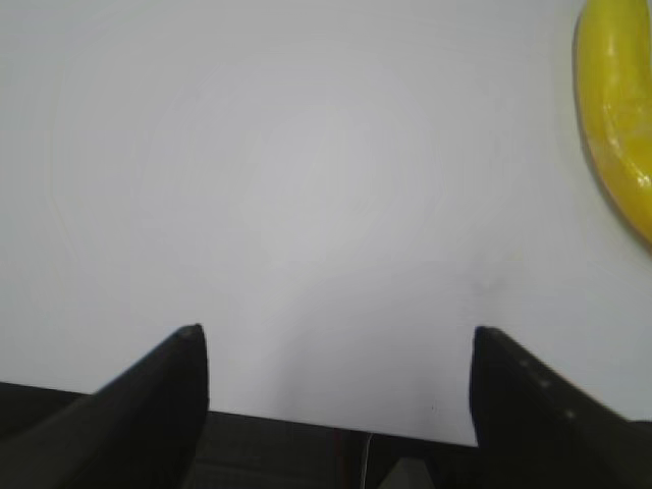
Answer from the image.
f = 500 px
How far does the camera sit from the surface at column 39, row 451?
6.9 cm
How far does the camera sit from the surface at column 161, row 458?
9.3 cm
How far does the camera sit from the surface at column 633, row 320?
29.6 cm
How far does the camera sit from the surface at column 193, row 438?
11.0 cm
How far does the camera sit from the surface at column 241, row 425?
29.6 cm
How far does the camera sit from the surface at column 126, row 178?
32.1 cm
